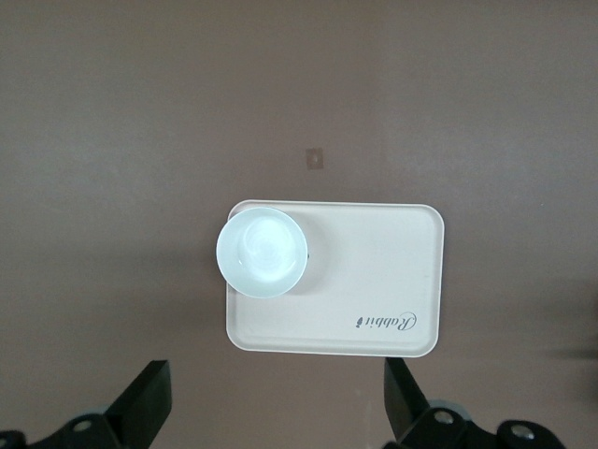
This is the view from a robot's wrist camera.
the spot at pixel [269, 32] depth from viewpoint ... 0.503 metres.
Euclidean the spot at pixel [226, 214]–the tray located at [375, 280] ... 0.234 metres.
d(the spot at pixel [477, 343], the spot at pixel [167, 209]) ... 0.492 metres.
camera range to the spot at pixel [226, 214] ... 0.524 metres.
range to the spot at pixel [482, 40] ... 0.492 metres.
the spot at pixel [477, 343] depth from viewpoint ... 0.522 metres.
the spot at pixel [482, 40] → the spot at pixel [269, 32] length ... 0.294 metres.
camera range to the tray located at [375, 280] ... 0.520 metres.
